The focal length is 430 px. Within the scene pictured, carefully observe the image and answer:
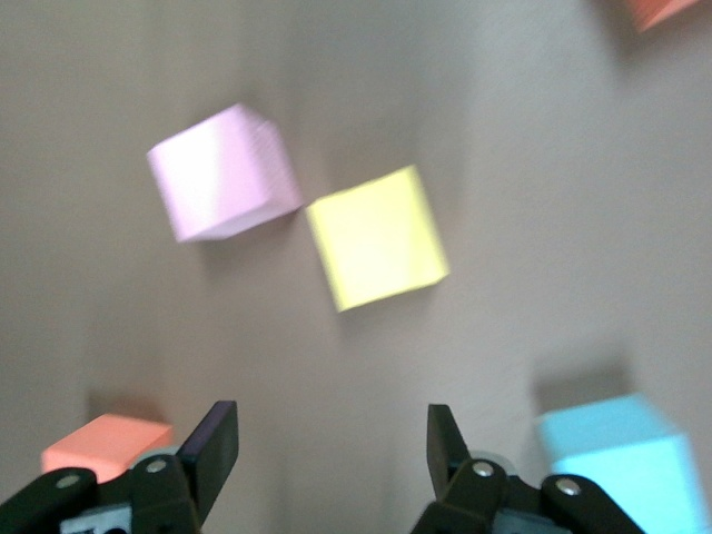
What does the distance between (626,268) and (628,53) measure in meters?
0.131

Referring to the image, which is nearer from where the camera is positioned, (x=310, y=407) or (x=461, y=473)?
(x=461, y=473)

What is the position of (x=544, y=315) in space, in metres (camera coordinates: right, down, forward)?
(0.122, 0.029, 0.284)

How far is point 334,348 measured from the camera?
0.315m

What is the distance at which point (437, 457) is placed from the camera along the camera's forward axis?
0.442 ft

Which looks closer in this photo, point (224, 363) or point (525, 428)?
point (525, 428)

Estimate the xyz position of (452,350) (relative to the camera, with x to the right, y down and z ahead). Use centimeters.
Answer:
(6.4, 5.5, 29.8)

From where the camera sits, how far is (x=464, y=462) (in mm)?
117

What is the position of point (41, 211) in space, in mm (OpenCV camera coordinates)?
(-260, -49, 350)

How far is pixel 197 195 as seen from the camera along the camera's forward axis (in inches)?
10.18

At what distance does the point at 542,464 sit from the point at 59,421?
0.392m

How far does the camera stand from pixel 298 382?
32.3 cm

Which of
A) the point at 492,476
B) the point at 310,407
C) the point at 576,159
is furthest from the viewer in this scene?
the point at 310,407

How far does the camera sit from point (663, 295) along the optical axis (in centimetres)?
26.9

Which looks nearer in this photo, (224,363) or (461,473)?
(461,473)

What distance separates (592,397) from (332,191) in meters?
0.223

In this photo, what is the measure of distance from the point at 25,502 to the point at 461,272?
0.814 ft

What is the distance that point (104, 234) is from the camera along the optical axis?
1.120ft

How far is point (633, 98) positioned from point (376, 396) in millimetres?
255

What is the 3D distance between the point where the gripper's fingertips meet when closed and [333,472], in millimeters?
184

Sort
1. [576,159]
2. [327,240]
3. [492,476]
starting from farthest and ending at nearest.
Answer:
1. [576,159]
2. [327,240]
3. [492,476]

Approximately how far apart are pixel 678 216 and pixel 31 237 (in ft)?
1.563

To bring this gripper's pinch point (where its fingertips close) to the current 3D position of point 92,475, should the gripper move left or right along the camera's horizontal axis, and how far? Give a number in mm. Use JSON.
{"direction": "left", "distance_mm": 56}

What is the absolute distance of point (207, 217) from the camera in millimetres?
259

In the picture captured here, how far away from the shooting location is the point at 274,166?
0.898 feet

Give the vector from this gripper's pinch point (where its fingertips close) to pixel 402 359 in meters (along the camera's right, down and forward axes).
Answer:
(0.040, 0.000, 0.141)

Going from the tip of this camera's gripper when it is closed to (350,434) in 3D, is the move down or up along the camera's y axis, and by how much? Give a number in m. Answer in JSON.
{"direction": "down", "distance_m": 0.058}
